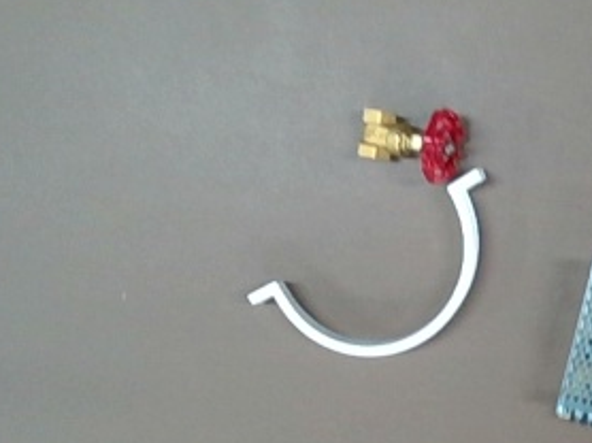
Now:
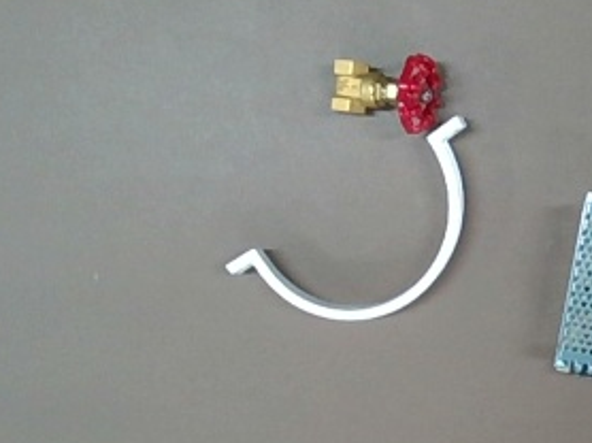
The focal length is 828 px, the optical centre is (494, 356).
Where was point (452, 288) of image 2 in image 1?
[462, 331]
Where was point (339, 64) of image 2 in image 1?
[368, 113]
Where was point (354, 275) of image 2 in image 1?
[370, 313]
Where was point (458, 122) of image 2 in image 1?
[478, 174]
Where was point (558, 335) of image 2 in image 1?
[561, 383]
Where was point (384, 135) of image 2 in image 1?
[406, 181]
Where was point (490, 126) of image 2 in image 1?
[509, 180]
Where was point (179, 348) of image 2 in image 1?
[198, 370]
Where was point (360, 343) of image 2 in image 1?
[372, 378]
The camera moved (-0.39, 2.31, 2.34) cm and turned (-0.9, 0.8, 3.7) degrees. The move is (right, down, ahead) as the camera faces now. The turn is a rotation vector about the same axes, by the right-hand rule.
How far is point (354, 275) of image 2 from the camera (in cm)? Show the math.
In image 1: (370, 313)
Lens distortion: small
Corrected for the turn = (370, 313) rotated by (0.9, -0.8, -3.7) degrees = (355, 308)
Shift in y = 308 - 275 = 33 px
Pixels from centre = 308 - 356 = -48 px
Depth = (focal length * move down - pixels from centre * move ahead) / shift = (828 * 2.31 - (-48) * 2.34) / 33 = (1912.68 - (-112.32)) / 33 = 2025 / 33 = 61.4 cm
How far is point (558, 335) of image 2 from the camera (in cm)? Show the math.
In image 1: (561, 383)
Lens distortion: small
Corrected for the turn = (561, 383) rotated by (0.9, -0.8, -3.7) degrees = (551, 366)
Shift in y = 366 - 335 = 31 px
Pixels from centre = 366 - 356 = 10 px
Depth = (focal length * move down - pixels from centre * move ahead) / shift = (828 * 2.31 - 10 * 2.34) / 31 = (1912.68 - 23.4) / 31 = 1889.28 / 31 = 60.9 cm
